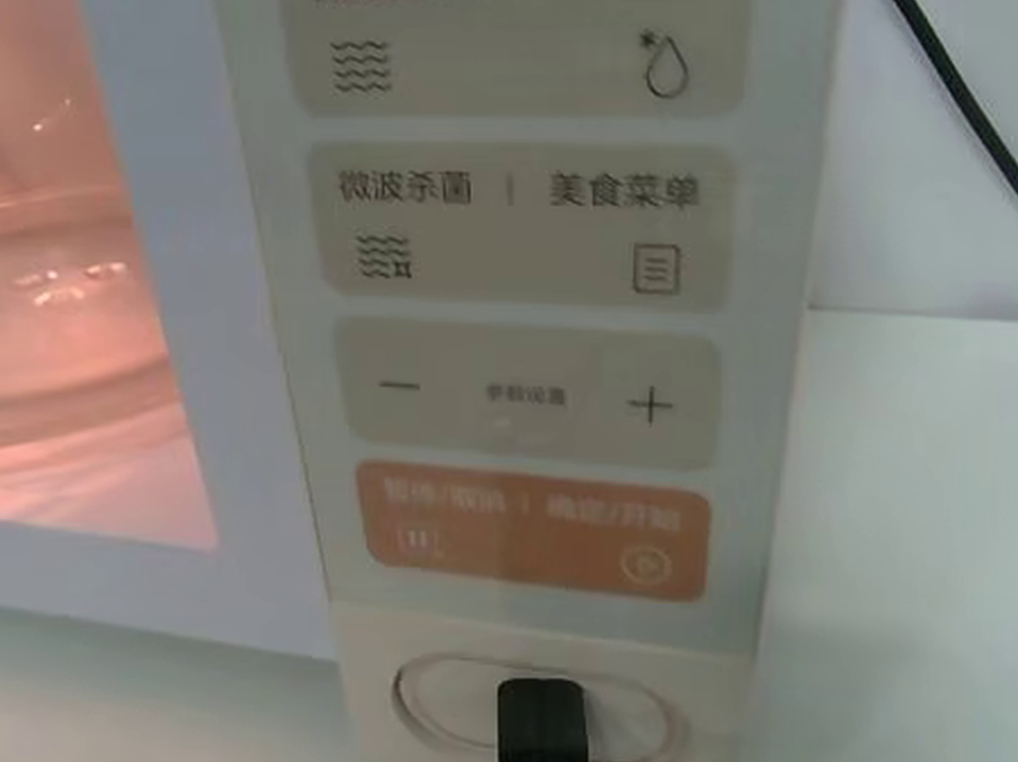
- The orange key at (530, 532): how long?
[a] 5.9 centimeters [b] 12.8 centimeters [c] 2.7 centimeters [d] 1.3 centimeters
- a
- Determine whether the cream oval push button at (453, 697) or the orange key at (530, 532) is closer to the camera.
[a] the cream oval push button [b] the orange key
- b
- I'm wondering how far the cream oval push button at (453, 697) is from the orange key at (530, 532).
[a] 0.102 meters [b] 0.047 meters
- b
